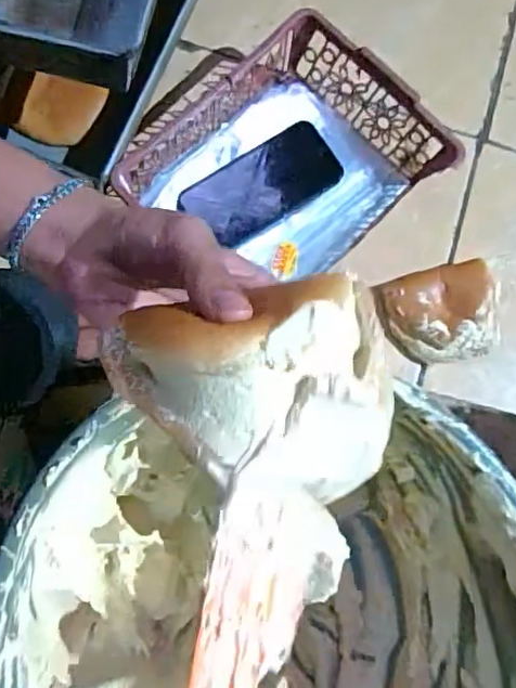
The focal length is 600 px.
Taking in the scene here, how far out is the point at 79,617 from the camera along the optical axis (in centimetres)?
51.5

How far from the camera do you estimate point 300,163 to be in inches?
25.89

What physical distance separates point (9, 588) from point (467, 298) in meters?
0.506

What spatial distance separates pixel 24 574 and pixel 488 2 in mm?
785

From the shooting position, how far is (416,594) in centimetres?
57.8

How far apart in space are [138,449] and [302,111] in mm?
396

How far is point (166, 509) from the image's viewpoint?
0.517 metres

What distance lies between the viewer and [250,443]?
0.228 meters

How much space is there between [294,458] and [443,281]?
18.89 inches

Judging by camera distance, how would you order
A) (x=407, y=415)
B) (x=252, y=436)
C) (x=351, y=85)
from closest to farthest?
(x=252, y=436)
(x=407, y=415)
(x=351, y=85)

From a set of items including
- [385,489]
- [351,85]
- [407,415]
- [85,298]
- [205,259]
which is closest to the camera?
[205,259]

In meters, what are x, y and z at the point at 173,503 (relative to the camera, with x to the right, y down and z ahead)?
(-0.076, 0.133, 0.514)

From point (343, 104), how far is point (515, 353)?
0.329m

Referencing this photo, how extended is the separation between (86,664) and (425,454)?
33.0 centimetres

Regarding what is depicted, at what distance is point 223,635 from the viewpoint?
9.10 inches

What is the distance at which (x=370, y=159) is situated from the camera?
2.232ft

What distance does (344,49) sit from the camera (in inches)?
24.73

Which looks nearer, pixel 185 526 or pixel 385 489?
pixel 185 526

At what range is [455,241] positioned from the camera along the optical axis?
28.26 inches

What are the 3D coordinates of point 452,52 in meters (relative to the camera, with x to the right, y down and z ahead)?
(0.219, -0.344, 0.724)

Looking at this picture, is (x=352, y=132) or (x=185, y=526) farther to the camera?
(x=352, y=132)

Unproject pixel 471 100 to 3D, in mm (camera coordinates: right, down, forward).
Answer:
(239, -286, 727)

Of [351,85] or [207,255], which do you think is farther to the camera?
[351,85]
